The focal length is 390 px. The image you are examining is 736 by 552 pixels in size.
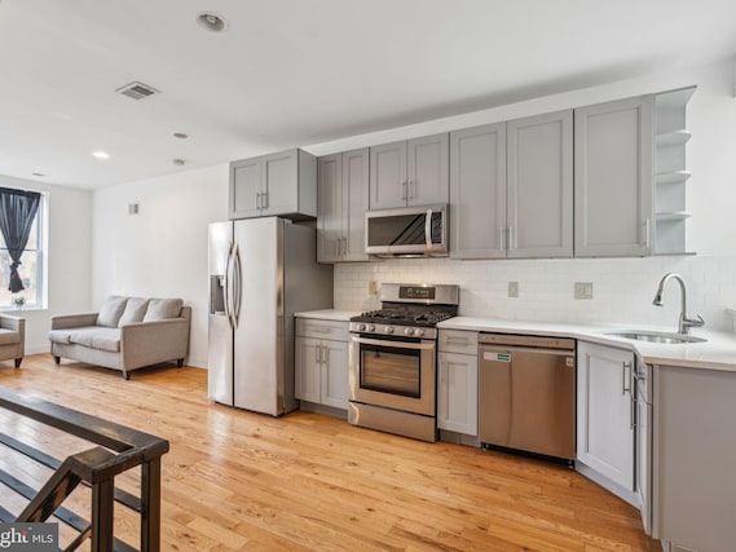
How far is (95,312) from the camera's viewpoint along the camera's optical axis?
651 cm

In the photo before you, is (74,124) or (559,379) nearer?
(559,379)

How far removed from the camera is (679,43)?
2.36 m

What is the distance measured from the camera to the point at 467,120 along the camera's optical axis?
3.43 meters

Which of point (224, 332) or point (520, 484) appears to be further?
point (224, 332)

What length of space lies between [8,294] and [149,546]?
697cm

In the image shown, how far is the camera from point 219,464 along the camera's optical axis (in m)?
2.66

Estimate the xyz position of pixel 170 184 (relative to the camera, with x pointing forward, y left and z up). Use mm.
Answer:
(5733, 2866, 1335)

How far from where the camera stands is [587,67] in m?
2.66

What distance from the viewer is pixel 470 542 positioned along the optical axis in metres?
1.85

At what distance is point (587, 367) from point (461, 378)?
853 millimetres

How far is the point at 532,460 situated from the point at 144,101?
417 cm

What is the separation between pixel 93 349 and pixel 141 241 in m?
1.79

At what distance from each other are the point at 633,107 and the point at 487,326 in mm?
1765

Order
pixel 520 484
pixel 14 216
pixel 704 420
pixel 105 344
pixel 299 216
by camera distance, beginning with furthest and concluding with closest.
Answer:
pixel 14 216
pixel 105 344
pixel 299 216
pixel 520 484
pixel 704 420

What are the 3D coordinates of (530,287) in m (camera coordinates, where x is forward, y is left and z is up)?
(3.13, -1.35, -0.10)

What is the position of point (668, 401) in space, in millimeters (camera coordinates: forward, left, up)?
(1734, -1392, -581)

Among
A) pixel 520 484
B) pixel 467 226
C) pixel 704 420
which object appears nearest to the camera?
pixel 704 420

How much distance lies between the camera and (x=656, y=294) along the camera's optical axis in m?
2.56

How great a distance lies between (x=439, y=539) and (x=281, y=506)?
0.89 meters

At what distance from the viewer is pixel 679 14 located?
2.11m

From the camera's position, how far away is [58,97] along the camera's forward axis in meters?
3.30

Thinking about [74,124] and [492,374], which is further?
[74,124]
